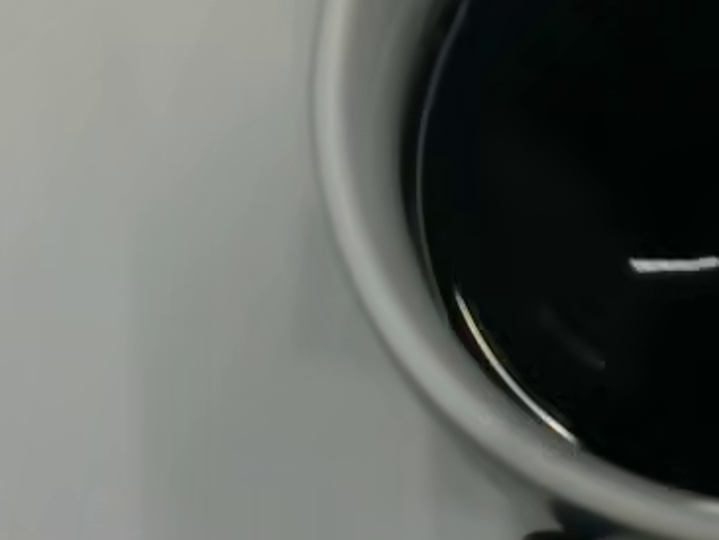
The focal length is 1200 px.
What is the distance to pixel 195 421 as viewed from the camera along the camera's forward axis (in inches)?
8.34

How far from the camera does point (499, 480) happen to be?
7.69 inches

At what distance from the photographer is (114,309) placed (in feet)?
0.719

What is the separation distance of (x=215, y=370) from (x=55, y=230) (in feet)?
0.135

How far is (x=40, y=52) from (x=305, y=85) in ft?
0.177

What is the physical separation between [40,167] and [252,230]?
0.143ft

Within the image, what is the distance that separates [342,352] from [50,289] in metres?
0.057

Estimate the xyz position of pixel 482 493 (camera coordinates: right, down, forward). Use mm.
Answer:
(20, 37, 196)

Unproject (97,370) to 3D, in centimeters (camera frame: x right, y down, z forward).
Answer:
(-4.8, 1.8, 21.8)

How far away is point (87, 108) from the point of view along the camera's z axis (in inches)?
8.95

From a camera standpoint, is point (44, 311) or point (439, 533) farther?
point (44, 311)

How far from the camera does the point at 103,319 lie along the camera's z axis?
0.219 m

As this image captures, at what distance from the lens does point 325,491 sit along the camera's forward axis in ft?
0.673

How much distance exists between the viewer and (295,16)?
0.218m

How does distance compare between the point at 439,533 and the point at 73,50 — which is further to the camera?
the point at 73,50

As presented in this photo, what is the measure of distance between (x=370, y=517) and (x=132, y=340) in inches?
2.13

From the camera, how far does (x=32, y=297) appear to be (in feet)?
0.734

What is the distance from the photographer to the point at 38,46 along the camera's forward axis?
0.763 ft

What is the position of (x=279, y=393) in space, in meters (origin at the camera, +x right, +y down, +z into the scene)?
(-0.014, 0.022, 0.210)

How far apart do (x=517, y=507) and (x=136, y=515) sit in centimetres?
6.8
